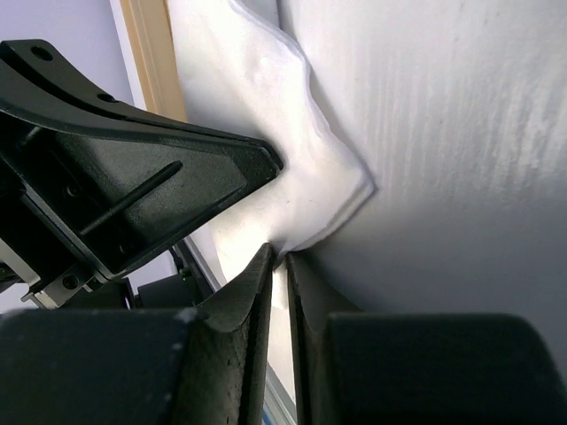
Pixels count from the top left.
Question: What depth would a depth sensor at the camera report for pixel 456,228, in cm? Return JSON.
Answer: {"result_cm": 7.4}

Question: What depth would a depth sensor at the camera report for pixel 482,185, in cm? Return JSON.
Answer: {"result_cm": 6.6}

Question: What depth would a depth sensor at the camera report for pixel 429,85, in cm? Return JSON.
Answer: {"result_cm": 7.0}

Question: What depth would a depth sensor at the camera report for pixel 487,292, in cm? Return JSON.
Answer: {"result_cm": 7.1}

Question: What depth would a depth sensor at the camera report for pixel 416,217, in cm? Return JSON.
Answer: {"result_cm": 8.3}

